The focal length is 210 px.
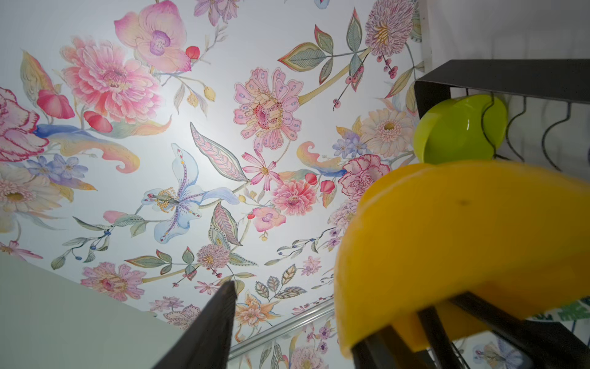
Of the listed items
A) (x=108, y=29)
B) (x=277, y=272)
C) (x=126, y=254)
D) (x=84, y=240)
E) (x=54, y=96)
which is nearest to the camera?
(x=108, y=29)

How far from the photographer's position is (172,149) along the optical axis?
410 mm

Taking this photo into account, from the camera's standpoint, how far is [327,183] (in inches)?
20.66

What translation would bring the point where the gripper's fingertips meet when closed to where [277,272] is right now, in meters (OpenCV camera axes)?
(-0.033, 0.246, 0.581)

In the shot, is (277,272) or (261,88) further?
(277,272)

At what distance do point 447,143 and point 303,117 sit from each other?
24.9cm

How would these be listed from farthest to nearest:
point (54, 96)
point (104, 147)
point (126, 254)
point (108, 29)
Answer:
point (126, 254)
point (104, 147)
point (54, 96)
point (108, 29)

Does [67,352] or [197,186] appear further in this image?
[67,352]

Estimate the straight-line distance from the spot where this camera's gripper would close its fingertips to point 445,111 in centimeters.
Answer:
28.7

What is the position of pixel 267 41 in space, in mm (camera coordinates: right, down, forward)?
(-33, -212, 347)

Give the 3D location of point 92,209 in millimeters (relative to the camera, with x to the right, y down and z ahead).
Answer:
(-420, 69, 444)

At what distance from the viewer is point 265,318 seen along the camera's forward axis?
2.632ft

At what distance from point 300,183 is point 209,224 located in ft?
0.82

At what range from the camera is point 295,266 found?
26.55 inches

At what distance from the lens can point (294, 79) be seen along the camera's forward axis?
386 mm

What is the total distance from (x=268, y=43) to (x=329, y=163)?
26.8 cm

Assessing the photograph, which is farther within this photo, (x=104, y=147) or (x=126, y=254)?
(x=126, y=254)

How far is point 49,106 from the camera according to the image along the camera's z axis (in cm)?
33.4

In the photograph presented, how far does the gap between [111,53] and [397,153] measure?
0.59 metres

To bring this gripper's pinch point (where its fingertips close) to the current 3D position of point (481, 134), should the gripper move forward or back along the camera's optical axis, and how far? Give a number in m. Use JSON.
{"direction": "forward", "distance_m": 0.195}

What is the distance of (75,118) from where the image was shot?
35.0cm

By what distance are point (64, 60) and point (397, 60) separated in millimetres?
553

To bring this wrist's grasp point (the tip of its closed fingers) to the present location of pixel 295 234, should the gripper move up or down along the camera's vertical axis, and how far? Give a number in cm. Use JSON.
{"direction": "down", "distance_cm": 10.9}

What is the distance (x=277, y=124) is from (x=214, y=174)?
0.17 metres

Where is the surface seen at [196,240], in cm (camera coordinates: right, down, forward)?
(-24.0, 16.0, 54.5)

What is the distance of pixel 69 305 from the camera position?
20.53 inches

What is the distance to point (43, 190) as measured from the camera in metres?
0.40
